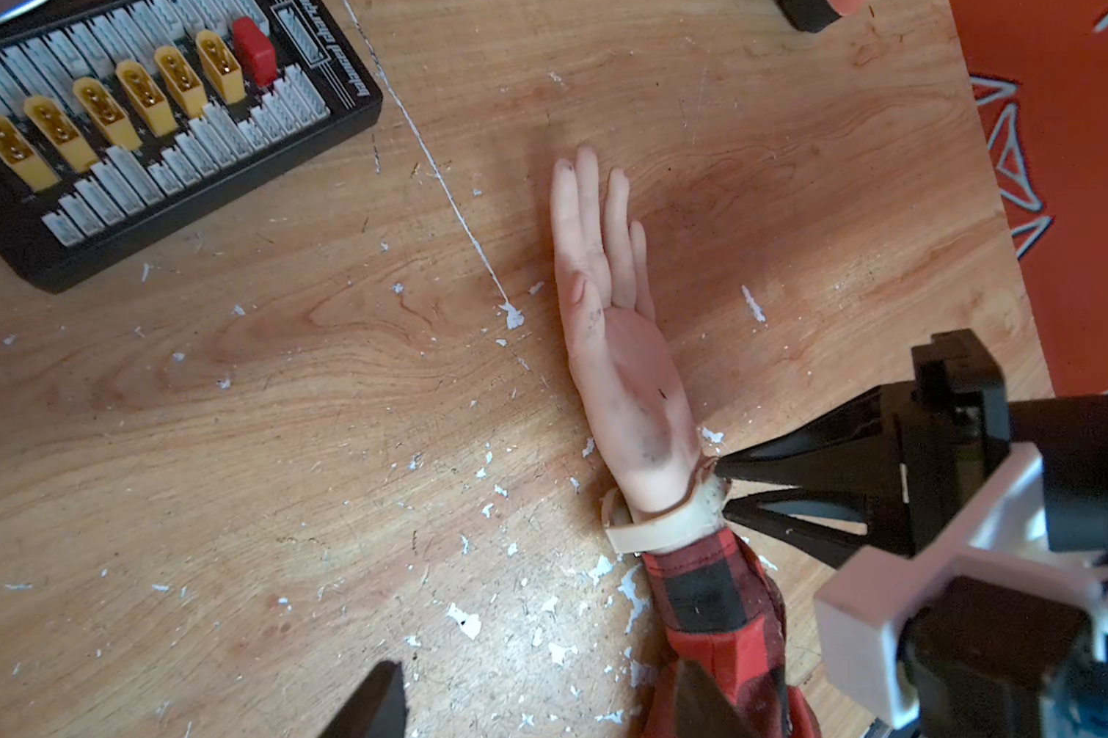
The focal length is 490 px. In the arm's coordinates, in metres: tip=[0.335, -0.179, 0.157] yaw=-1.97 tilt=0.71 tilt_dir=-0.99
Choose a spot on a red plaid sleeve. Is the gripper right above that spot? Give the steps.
Red plaid sleeve: pixel (720, 607)
Spot straight below the gripper: (401, 558)
Offset right in the picture ≈ 0.149 m
Offset up in the picture ≈ -0.028 m
Picture right, in the arm's axes = (cos(yaw), sin(yaw)) = (cos(-1.97), sin(-1.97)) = (-0.389, -0.921)
Picture up, in the arm's axes = (-sin(yaw), cos(yaw)) = (0.921, -0.389)
Move = offset right × picture right + offset up × picture up = 0.149 × (-0.389, -0.921) + (-0.028) × (0.921, -0.389) = (-0.084, -0.126) m
Goal = tip + move = (0.335, -0.179) + (-0.084, -0.126) = (0.251, -0.305) m
Length of the move = √((-0.084)² + (-0.126)²) = 0.151 m
Lined up (within 0.02 m)? 0.151 ≥ 0.02, so no
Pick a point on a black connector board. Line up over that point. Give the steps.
Black connector board: pixel (99, 118)
Spot straight below the gripper: (401, 558)
Offset right in the picture ≈ -0.108 m
Offset up in the picture ≈ 0.149 m
Picture right, in the arm's axes = (cos(yaw), sin(yaw)) = (cos(-1.97), sin(-1.97)) = (-0.389, -0.921)
Picture up, in the arm's axes = (-sin(yaw), cos(yaw)) = (0.921, -0.389)
Move = offset right × picture right + offset up × picture up = -0.108 × (-0.389, -0.921) + 0.149 × (0.921, -0.389) = (0.179, 0.042) m
Goal = tip + move = (0.335, -0.179) + (0.179, 0.042) = (0.514, -0.137) m
Length of the move = √(0.179² + 0.042²) = 0.184 m
Lined up to begin with (within 0.02 m)? 0.184 ≥ 0.02, so no
